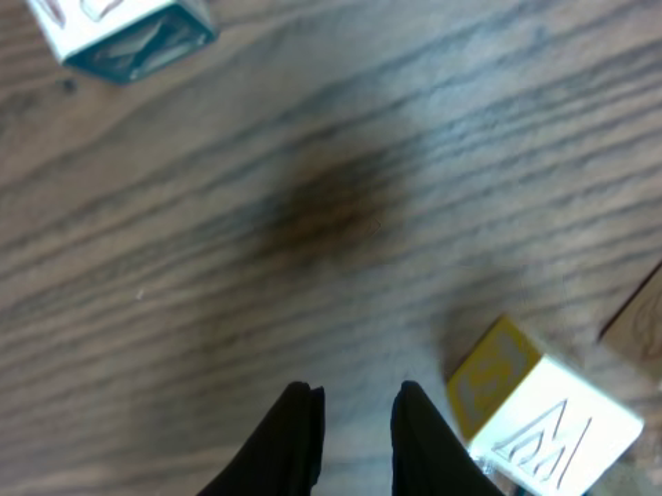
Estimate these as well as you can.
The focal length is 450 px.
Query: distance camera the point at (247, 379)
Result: ~14.0cm.
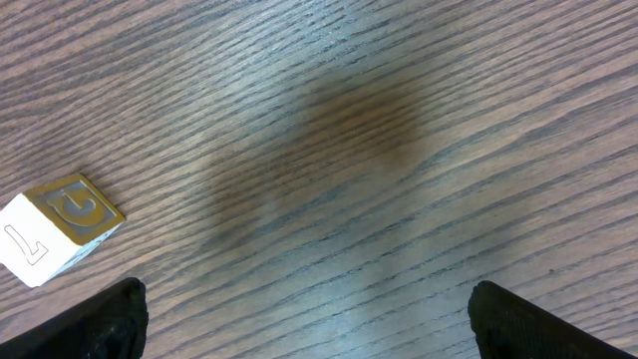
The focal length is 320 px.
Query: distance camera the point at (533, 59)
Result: ~12.3cm.
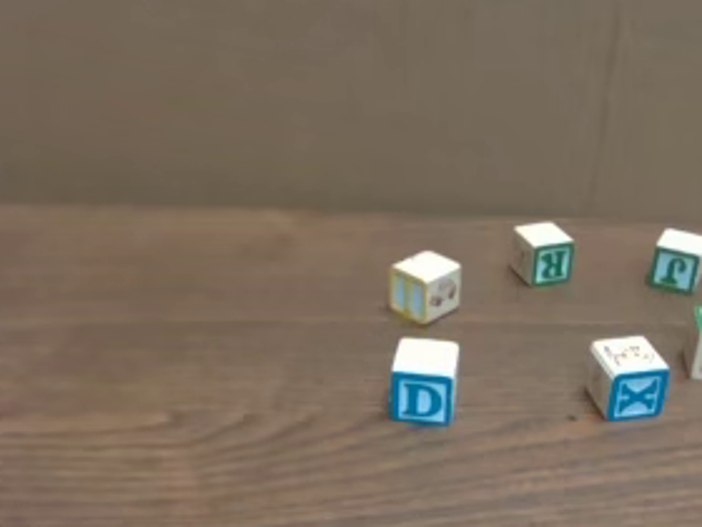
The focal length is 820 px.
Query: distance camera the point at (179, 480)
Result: ~36.3cm.
